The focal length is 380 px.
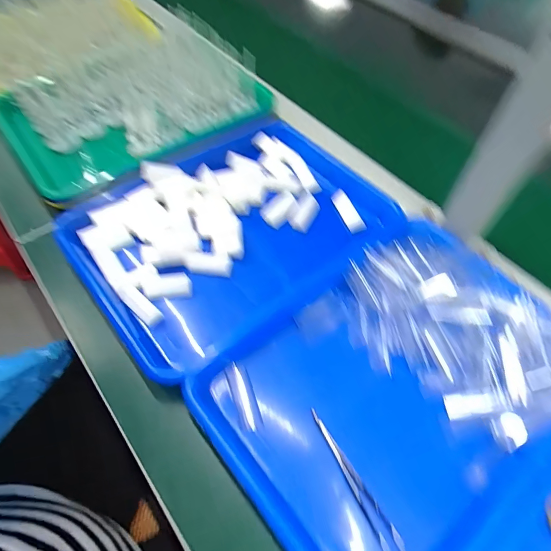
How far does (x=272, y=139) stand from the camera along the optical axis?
0.519 m

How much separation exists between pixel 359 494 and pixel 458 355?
0.506 feet

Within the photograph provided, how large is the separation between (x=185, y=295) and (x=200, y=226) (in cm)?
9.0

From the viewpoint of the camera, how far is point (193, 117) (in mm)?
534

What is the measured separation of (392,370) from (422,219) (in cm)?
18.3

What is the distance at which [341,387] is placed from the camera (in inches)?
14.30

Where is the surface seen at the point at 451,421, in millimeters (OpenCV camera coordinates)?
(156, 129, 332)

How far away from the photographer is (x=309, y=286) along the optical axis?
1.284 feet

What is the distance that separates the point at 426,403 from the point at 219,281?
0.772 feet

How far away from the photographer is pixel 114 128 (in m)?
0.514

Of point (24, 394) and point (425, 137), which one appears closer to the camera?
point (24, 394)

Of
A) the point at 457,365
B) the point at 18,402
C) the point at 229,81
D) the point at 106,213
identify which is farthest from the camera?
the point at 229,81

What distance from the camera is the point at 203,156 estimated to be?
0.508 meters

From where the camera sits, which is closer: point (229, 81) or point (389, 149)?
point (229, 81)

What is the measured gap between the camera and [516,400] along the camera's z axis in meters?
0.325

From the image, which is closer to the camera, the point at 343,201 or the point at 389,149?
the point at 343,201

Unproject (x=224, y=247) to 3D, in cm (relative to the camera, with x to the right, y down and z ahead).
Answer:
(-5.6, -3.1, 42.6)

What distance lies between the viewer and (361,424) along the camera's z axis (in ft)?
1.140

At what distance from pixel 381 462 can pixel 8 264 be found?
47.77 inches

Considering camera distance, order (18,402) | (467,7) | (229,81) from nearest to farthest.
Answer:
(18,402) < (229,81) < (467,7)

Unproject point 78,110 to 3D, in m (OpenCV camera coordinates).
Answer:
(-0.268, -0.225, 0.527)

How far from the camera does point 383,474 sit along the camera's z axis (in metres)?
0.325

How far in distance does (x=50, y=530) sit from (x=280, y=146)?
48.8 centimetres
